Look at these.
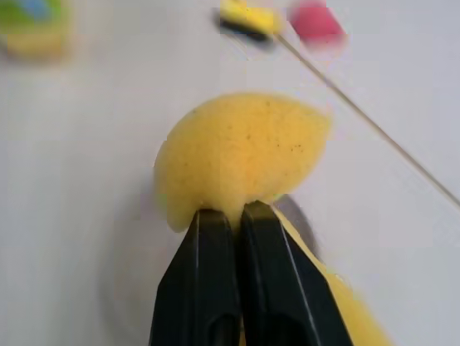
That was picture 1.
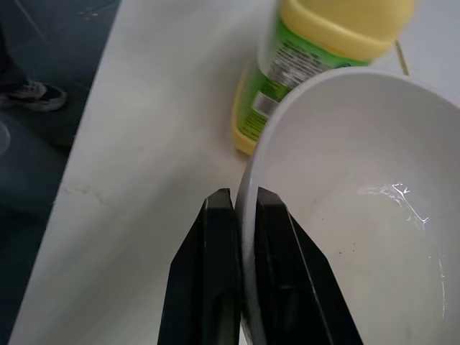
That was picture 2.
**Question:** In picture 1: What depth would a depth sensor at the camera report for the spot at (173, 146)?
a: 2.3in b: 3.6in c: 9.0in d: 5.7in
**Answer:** b

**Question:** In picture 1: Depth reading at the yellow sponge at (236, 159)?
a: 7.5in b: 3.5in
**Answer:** b

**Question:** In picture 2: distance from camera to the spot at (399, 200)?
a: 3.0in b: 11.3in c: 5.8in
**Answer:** c

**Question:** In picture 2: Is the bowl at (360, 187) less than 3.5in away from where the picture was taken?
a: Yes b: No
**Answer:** b

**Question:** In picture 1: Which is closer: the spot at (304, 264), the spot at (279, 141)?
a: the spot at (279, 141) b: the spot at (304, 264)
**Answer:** b

